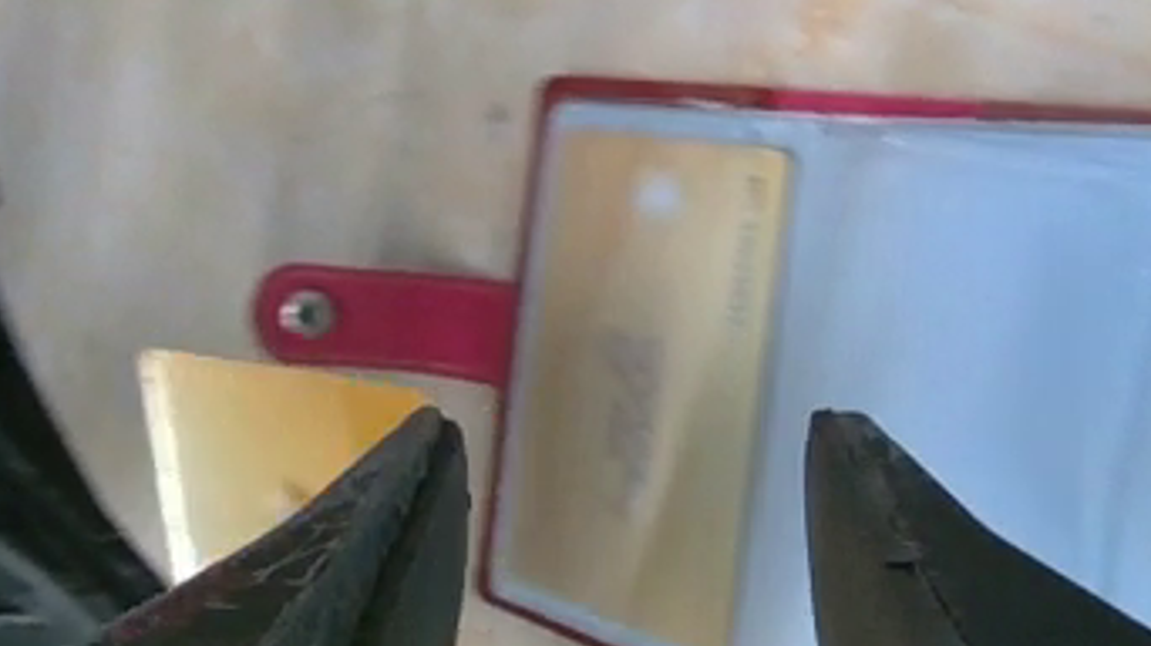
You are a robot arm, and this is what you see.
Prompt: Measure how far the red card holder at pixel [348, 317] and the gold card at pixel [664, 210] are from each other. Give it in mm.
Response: 78 mm

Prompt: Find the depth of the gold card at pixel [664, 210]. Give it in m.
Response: 0.254 m

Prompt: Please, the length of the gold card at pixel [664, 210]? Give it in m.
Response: 0.086 m

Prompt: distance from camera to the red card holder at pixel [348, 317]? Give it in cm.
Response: 29.3 cm

